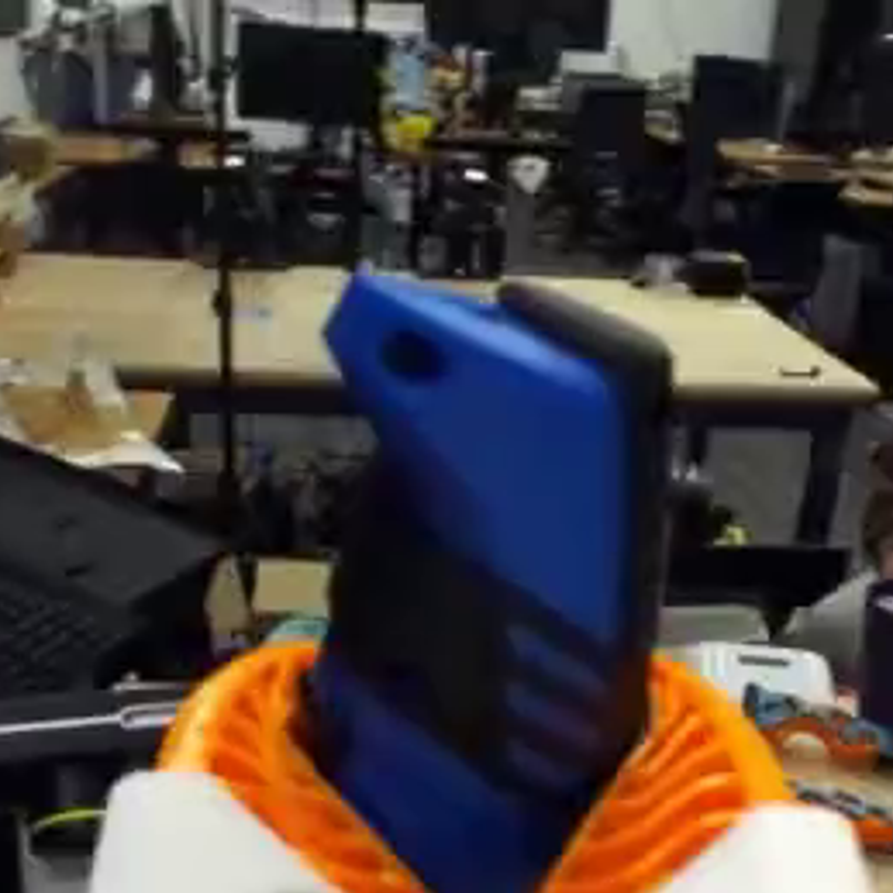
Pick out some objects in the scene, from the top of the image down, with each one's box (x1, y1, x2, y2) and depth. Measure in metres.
large monitor: [238, 21, 386, 128]; 4.107 m
large monitor: [690, 55, 783, 138]; 5.526 m
cardboard box: [0, 124, 55, 183]; 4.017 m

